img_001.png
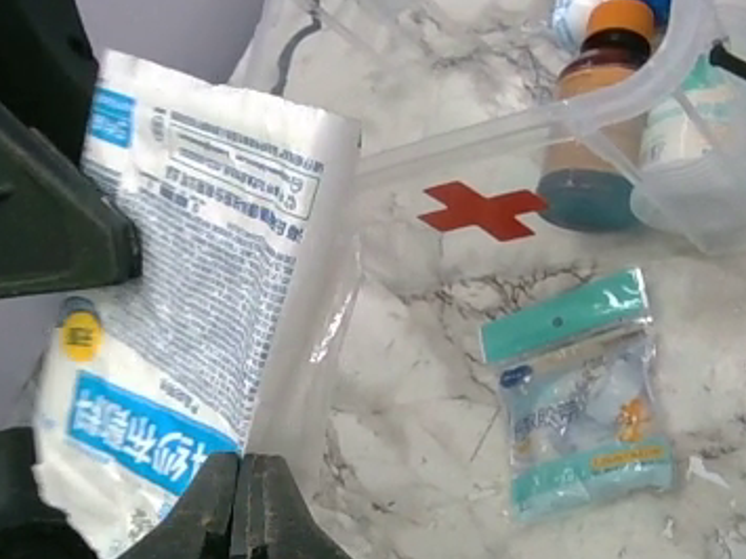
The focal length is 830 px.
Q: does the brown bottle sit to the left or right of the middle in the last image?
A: right
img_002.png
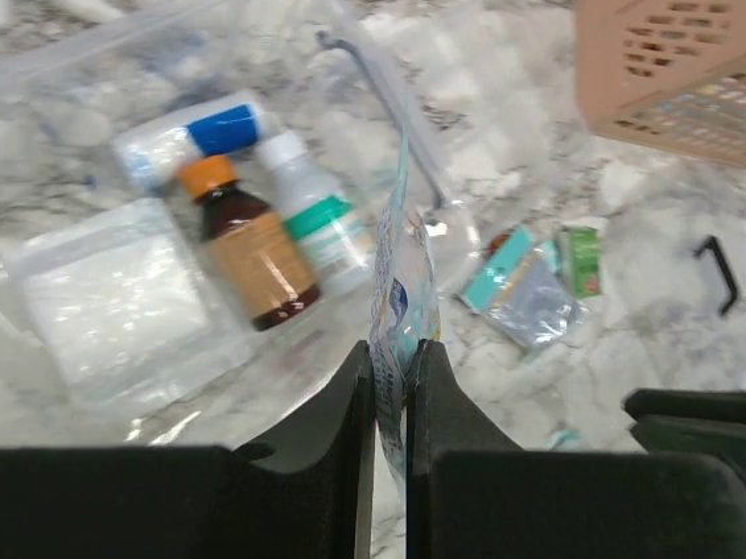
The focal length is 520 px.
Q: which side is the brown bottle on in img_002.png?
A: left
